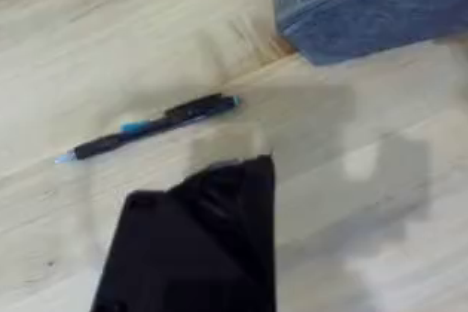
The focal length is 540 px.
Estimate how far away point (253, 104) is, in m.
0.432
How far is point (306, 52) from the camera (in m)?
0.413
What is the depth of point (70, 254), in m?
0.420
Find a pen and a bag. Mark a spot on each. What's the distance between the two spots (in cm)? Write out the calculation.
Pen: pixel (213, 104), depth ≈ 42.1 cm
Bag: pixel (361, 6), depth ≈ 36.1 cm
Gap across the image ≈ 12.3 cm
Depth gap = 42.1 - 36.1 = 6.0 cm
Total distance = √(gap across the image² + depth gap²) = √(12.3² + 6.0²) = 13.7 cm
